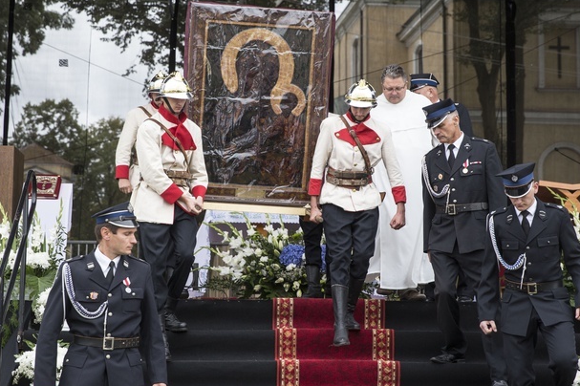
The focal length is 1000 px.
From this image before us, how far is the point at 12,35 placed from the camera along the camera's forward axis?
585 inches

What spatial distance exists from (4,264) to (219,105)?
269 centimetres

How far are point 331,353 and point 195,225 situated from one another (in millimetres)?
1369

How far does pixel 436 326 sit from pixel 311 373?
1279mm

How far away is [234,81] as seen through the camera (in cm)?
853

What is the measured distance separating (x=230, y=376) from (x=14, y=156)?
12.5ft

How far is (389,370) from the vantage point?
23.3 feet

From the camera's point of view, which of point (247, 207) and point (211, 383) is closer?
point (211, 383)

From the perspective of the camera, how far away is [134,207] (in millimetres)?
7142

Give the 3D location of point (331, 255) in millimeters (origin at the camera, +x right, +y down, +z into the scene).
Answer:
(303, 462, 7405)

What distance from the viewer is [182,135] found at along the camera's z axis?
7328mm

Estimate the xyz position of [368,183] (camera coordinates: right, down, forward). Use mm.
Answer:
(595, -69, 7606)

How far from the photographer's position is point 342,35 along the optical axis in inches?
602

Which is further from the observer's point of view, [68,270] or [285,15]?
[285,15]

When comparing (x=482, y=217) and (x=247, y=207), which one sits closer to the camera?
(x=482, y=217)

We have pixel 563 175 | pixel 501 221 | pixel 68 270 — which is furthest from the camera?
pixel 563 175

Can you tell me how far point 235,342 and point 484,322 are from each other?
6.34ft

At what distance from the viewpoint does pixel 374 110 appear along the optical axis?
8.74m

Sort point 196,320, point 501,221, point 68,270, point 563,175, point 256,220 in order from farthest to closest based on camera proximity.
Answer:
1. point 563,175
2. point 256,220
3. point 196,320
4. point 501,221
5. point 68,270

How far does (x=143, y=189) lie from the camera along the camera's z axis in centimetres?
718

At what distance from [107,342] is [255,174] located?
11.4ft

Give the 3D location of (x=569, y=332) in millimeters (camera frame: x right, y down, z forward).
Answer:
(1717, 855, 6187)

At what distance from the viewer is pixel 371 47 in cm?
1518
